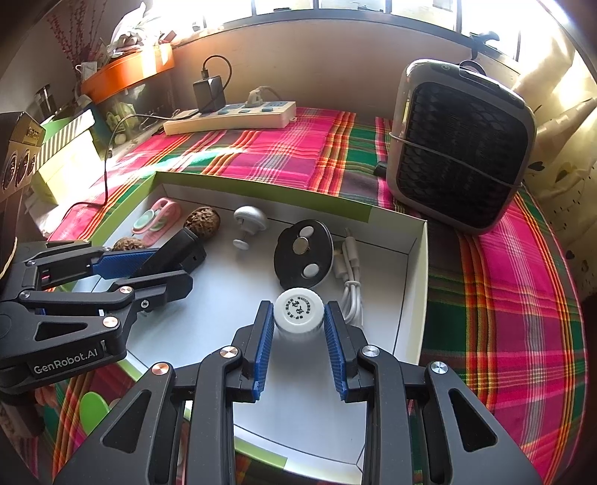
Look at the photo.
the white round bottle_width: 0.026 metres
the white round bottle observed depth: 0.114 metres
